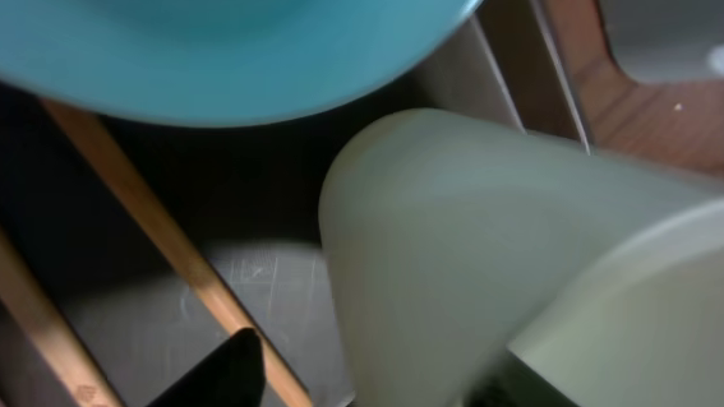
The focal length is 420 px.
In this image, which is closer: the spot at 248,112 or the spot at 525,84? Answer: the spot at 248,112
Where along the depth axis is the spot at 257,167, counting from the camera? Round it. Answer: 0.12 m
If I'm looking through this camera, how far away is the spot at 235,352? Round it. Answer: 0.08 m
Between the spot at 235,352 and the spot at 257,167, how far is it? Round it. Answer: 0.05 m
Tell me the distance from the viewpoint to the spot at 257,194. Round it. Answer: 0.12 m
